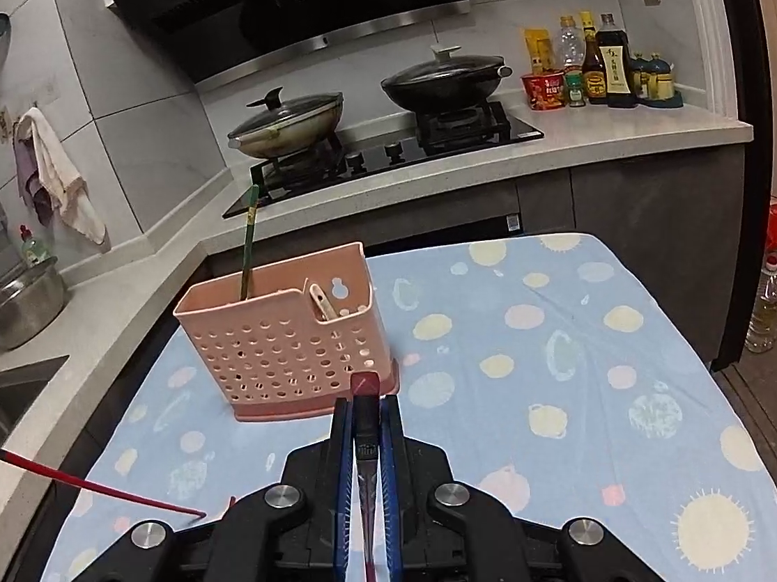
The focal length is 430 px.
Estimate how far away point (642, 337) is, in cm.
37.9
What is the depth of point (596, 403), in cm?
33.7
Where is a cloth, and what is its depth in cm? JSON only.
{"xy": [60, 178], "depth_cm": 78.3}
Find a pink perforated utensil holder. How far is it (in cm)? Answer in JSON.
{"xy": [277, 360], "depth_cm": 39.9}
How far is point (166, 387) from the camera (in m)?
0.540
